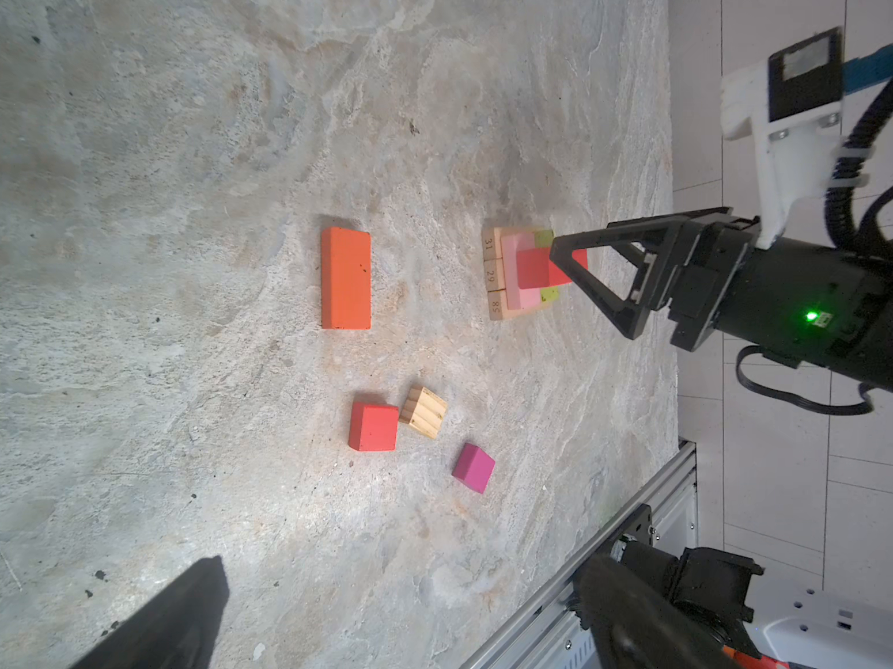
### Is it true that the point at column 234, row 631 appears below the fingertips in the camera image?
yes

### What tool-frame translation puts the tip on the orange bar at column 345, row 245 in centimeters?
3.5 cm left, 3.5 cm up and 19.2 cm forward

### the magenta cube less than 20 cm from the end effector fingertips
no

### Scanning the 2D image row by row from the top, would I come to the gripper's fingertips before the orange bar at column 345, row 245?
no

